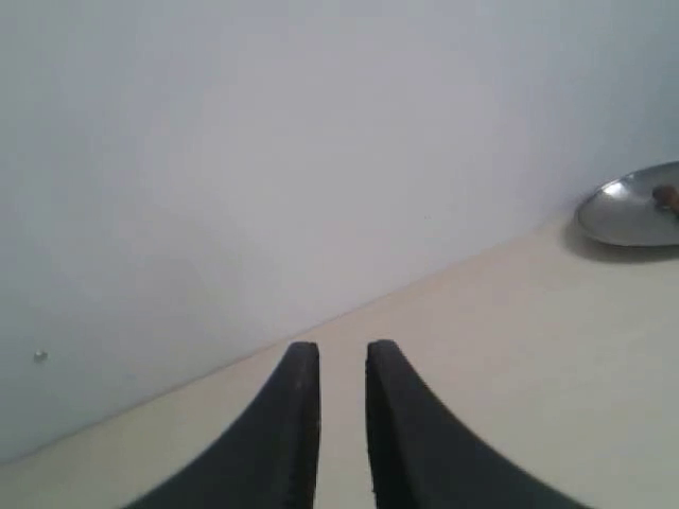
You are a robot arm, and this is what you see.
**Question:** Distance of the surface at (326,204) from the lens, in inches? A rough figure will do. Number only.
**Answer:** 26

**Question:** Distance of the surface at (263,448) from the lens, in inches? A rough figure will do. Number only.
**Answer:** 3

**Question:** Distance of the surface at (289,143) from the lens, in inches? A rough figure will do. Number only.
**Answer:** 25

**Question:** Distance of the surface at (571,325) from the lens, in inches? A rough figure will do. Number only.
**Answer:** 19

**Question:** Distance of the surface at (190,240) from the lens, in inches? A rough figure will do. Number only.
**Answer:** 26

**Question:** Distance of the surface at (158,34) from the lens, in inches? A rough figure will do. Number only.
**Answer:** 22

